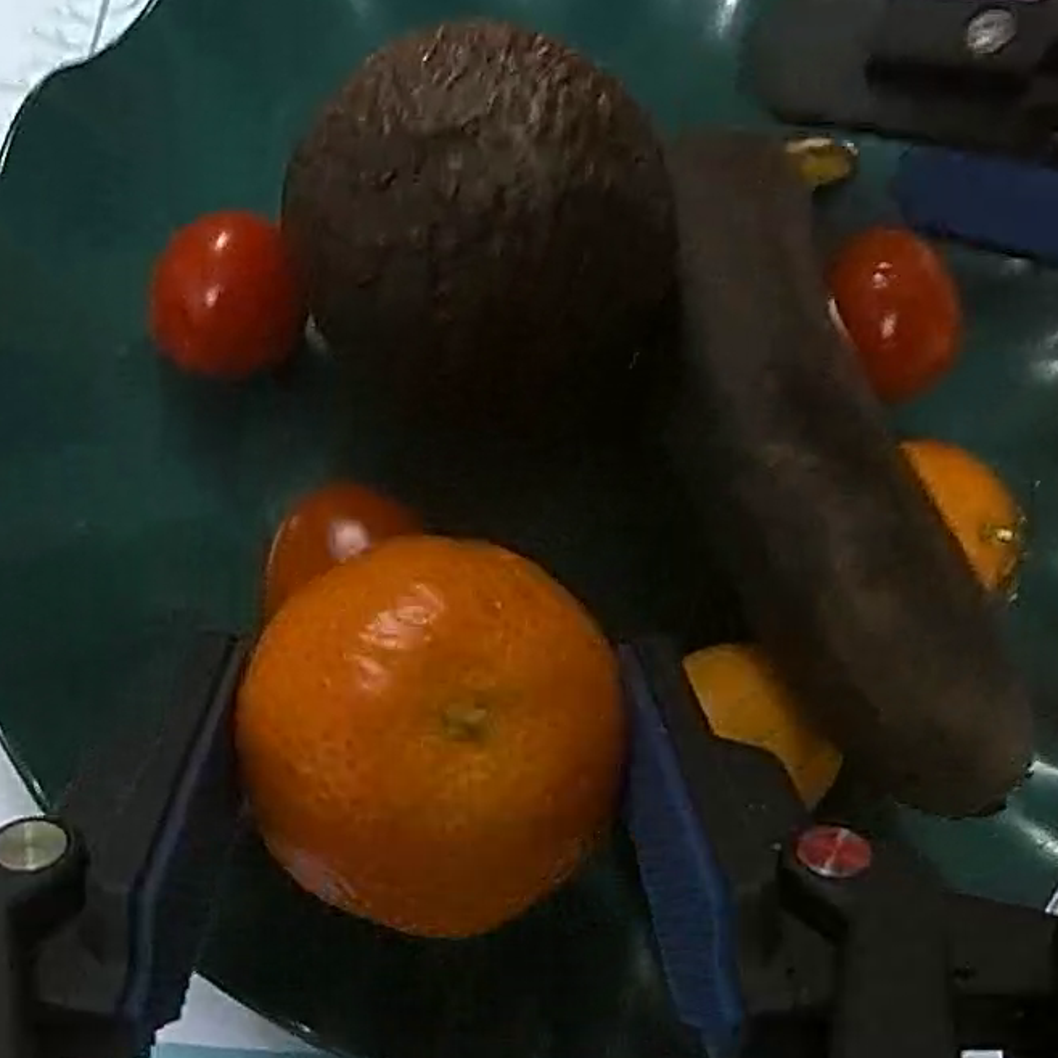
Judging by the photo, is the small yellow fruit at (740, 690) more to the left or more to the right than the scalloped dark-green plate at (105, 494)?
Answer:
right
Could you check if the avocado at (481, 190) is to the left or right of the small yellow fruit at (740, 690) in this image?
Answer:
left
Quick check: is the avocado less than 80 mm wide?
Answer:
Yes.
